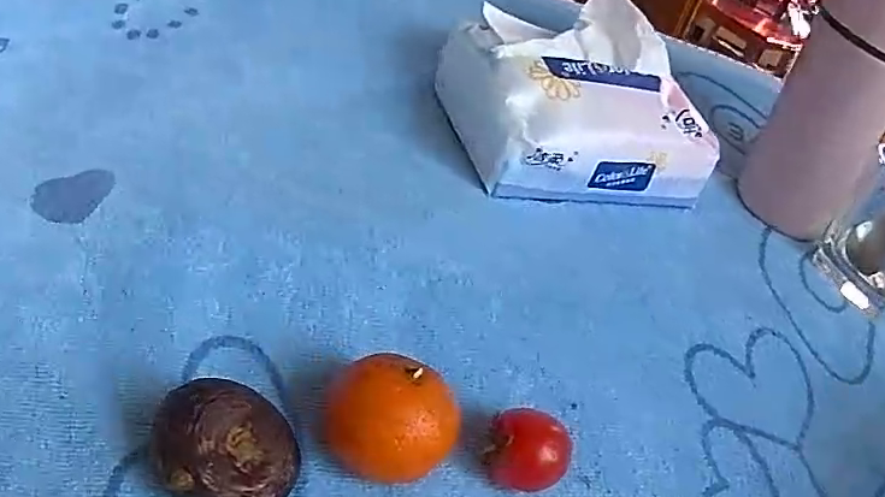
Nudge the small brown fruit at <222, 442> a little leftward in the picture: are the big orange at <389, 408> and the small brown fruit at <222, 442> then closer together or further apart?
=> Further apart
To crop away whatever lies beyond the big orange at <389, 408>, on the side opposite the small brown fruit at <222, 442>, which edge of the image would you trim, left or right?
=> Right
